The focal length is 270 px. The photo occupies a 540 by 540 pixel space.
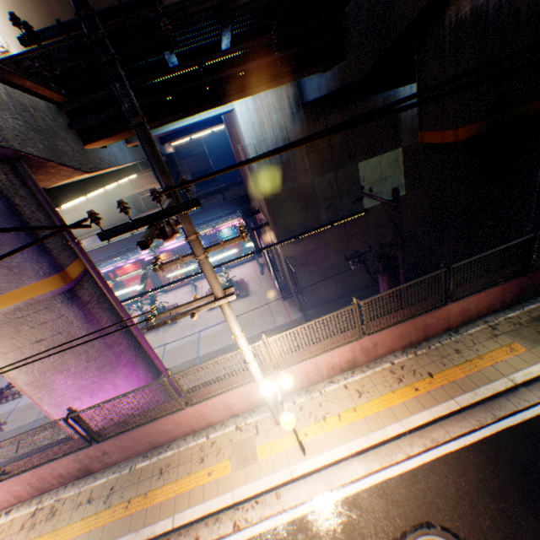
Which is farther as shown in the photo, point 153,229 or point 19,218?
point 19,218

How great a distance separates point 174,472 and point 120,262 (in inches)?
711

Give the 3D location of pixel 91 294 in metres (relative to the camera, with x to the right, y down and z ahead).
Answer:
(-5.00, 0.70, 7.57)

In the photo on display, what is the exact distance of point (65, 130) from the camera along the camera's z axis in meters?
8.19

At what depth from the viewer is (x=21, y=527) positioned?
6766mm

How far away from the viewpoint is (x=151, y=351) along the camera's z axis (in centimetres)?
906

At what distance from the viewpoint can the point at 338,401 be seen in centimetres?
712

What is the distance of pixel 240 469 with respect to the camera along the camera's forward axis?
640 centimetres

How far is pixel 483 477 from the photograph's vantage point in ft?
17.0

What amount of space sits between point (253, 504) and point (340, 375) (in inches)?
144

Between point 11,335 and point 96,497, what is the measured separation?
4.69m

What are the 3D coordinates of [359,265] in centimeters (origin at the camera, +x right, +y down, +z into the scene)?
(431, -22, 1295)

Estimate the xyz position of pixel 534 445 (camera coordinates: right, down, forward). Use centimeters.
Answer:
(525, 348, 536)

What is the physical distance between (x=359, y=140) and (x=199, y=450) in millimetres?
16967

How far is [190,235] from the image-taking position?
14.9ft

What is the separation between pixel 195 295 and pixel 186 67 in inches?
298

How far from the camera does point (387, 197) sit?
711 inches

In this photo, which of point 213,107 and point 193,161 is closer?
point 213,107

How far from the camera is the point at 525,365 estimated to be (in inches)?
255

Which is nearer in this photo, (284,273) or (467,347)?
(467,347)

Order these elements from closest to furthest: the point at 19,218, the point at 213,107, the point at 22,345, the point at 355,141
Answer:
1. the point at 19,218
2. the point at 22,345
3. the point at 213,107
4. the point at 355,141

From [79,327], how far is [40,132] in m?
5.13

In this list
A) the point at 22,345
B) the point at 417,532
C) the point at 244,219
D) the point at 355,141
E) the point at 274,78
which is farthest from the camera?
the point at 244,219
